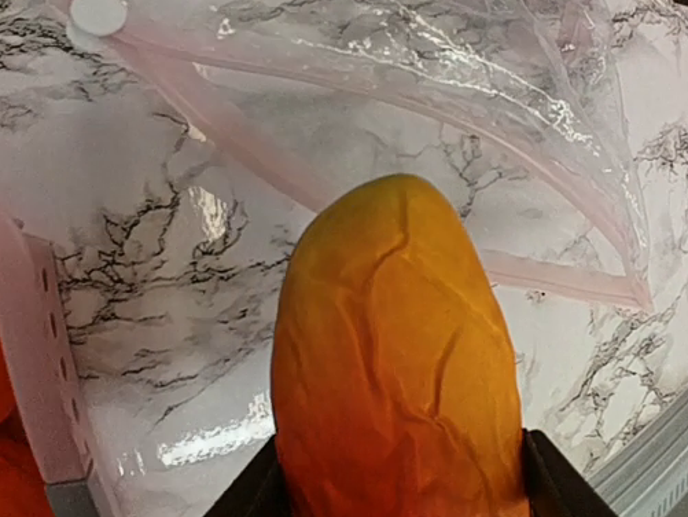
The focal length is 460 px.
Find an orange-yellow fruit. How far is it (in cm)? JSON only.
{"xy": [396, 356], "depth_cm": 7.4}
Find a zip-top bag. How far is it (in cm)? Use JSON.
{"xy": [370, 14], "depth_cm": 20.6}
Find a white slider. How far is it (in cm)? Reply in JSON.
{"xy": [95, 11], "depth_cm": 14.6}
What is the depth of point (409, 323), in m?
0.077
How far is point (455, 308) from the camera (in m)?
0.080
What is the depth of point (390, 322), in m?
0.076
